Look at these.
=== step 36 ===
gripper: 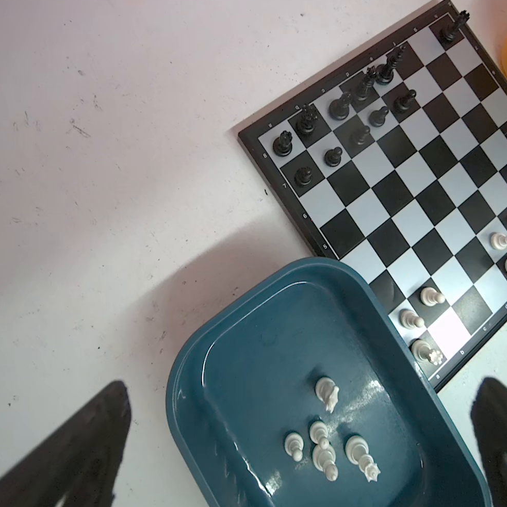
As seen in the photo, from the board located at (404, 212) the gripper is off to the left.
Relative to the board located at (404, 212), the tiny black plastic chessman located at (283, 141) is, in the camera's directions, 115 millimetres to the left, 59 millimetres up and 30 millimetres back.
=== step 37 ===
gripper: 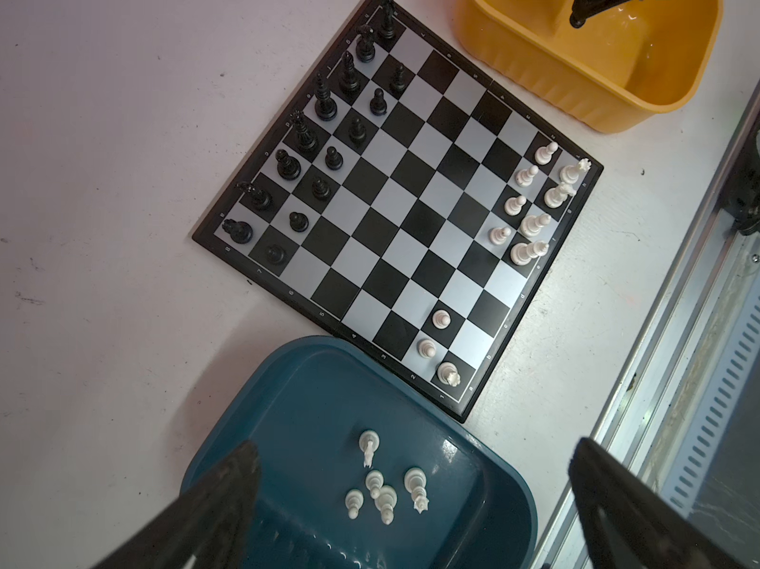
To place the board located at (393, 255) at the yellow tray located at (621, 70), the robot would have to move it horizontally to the right in the image.
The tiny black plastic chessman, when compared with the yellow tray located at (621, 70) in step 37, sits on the left.
